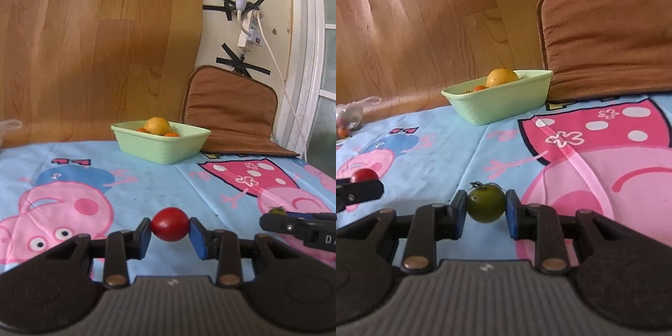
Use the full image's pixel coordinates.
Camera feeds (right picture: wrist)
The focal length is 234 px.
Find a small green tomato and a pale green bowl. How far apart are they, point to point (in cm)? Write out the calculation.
Small green tomato: at (485, 203), depth: about 13.1 cm
Pale green bowl: at (500, 105), depth: about 34.4 cm
Offset in the image plane: about 9.0 cm
Depth offset = 34.4 - 13.1 = 21.3 cm
Total distance = sqrt(offset in the image plane^2 + depth offset^2) = sqrt(9.0^2 + 21.3^2) = 23.1 cm
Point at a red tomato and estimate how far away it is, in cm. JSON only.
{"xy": [364, 175], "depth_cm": 19.2}
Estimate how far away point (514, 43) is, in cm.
49.3
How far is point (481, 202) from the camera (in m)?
0.13
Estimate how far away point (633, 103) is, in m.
0.29
